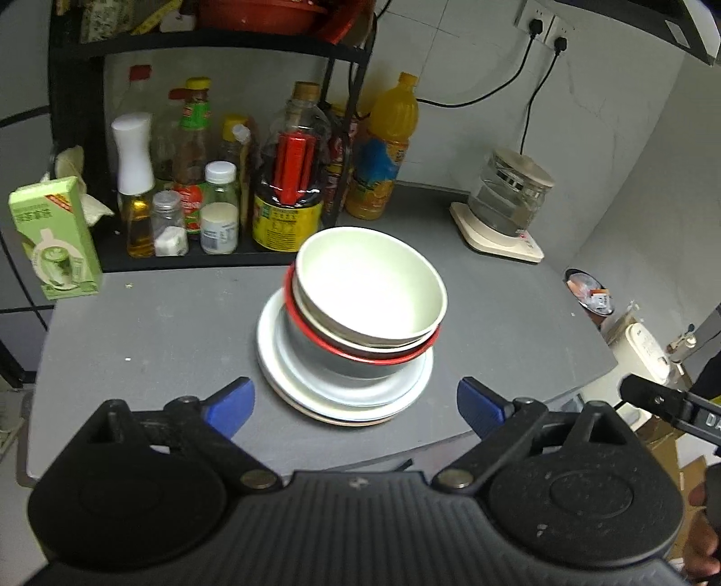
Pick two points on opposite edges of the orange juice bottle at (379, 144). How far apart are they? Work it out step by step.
Physical size ≈ 7.2 cm
Edge pixels: (365, 139), (405, 153)
Size in pixels = √((405 - 365)² + (153 - 139)²) = 42 px
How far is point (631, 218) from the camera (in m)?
0.91
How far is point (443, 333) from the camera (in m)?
0.48
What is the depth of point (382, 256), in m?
0.37
